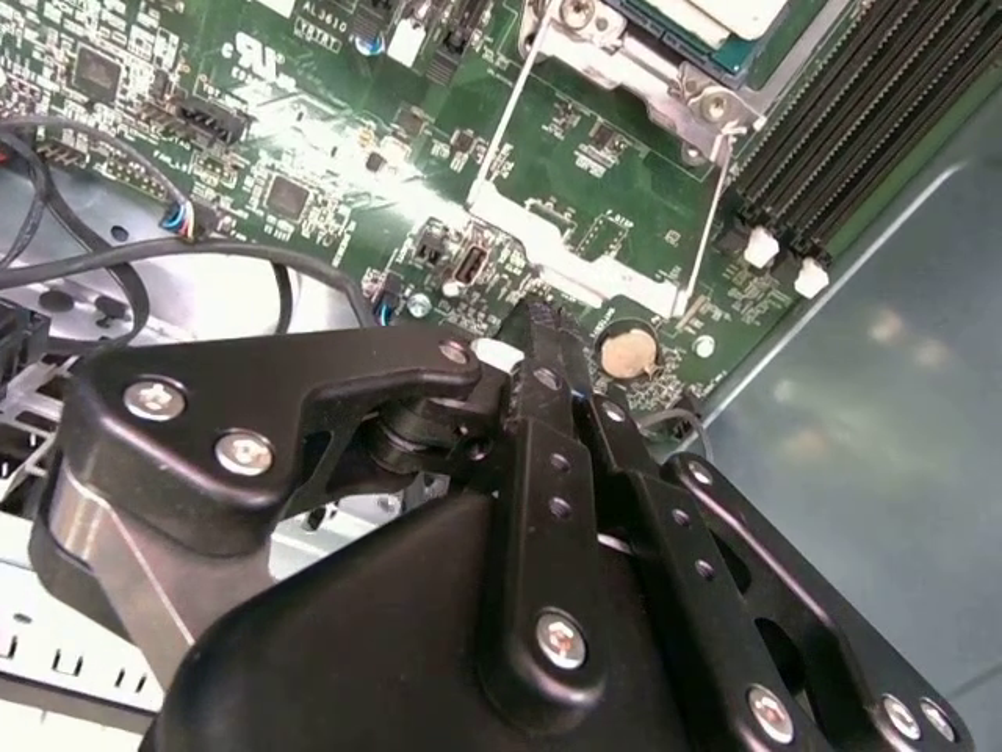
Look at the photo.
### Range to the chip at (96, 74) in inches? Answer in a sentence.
Its depth is about 7 in.

